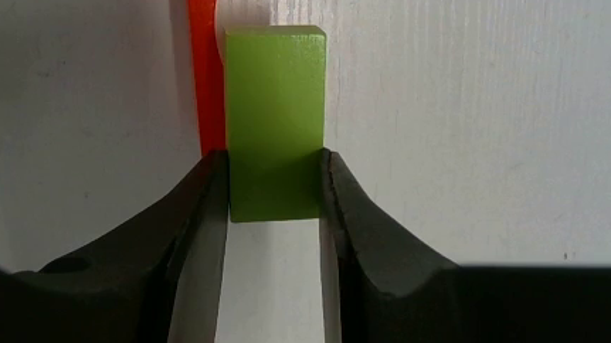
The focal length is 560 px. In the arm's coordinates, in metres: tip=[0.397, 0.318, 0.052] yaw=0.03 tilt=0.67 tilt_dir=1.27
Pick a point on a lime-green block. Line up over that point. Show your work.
Lime-green block: at (274, 122)
Where the gripper would land: (276, 163)
Offset right in the picture ~ -0.002 m
Offset up in the picture ~ 0.014 m
Picture right, in the arm's axes = (cos(yaw), sin(yaw)) = (cos(0.03), sin(0.03)) = (1.000, 0.030)
Picture up, in the arm's axes = (-sin(yaw), cos(yaw)) = (-0.030, 1.000)
Move = offset right * picture right + offset up * picture up = -0.002 * (1.000, 0.030) + 0.014 * (-0.030, 1.000) = (-0.002, 0.014) m
Goal = tip + move = (0.397, 0.318) + (-0.002, 0.014) = (0.395, 0.332) m
Length of the move = sqrt((-0.002)**2 + 0.014**2) = 0.014 m
Lined up before moving (within 0.02 m)? 0.014 < 0.02, so yes
